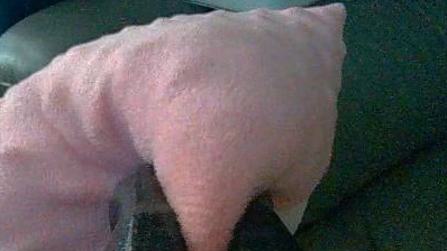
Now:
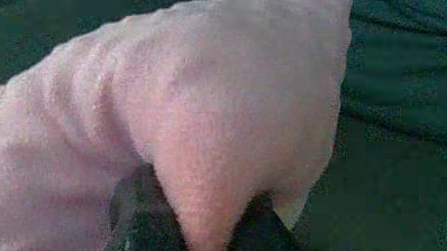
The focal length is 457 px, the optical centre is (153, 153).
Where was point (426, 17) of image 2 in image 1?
out of view
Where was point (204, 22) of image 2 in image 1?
moved
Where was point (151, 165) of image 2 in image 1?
moved
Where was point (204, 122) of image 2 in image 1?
moved
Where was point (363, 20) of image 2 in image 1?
out of view
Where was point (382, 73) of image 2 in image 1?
out of view
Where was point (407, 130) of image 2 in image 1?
out of view
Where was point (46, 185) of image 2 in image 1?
moved
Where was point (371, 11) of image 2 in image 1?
out of view
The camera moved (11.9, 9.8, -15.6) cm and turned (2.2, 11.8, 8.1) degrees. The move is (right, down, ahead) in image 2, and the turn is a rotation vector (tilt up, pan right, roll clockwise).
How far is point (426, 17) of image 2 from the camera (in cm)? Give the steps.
Match in image 1: out of view, so can't triangulate
Depth by eye ≈ 59.2 cm
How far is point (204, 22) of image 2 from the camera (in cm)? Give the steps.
Match in image 1: it moved, so can't triangulate
Depth by eye ≈ 10.1 cm
